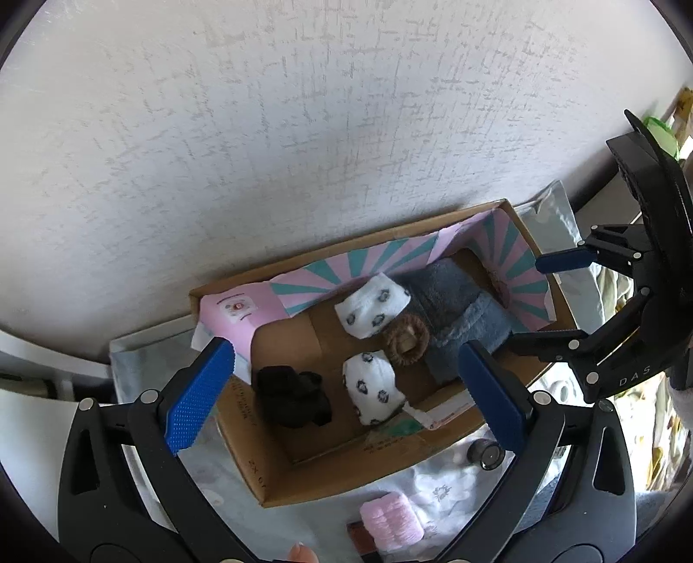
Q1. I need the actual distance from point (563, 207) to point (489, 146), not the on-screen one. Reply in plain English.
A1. Best guess: 25.7 centimeters.

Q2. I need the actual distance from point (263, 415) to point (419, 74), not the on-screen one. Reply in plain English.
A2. Best guess: 27.2 centimeters.

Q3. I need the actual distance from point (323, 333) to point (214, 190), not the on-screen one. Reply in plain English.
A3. Best guess: 18.0 centimeters.

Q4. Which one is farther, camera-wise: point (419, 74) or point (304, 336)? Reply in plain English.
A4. Farther: point (304, 336)

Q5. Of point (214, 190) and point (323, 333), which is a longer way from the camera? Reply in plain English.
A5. Point (323, 333) is the farther one.

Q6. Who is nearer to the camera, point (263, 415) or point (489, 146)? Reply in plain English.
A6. Point (489, 146).

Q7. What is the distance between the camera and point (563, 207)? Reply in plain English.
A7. Around 29.4 centimeters.

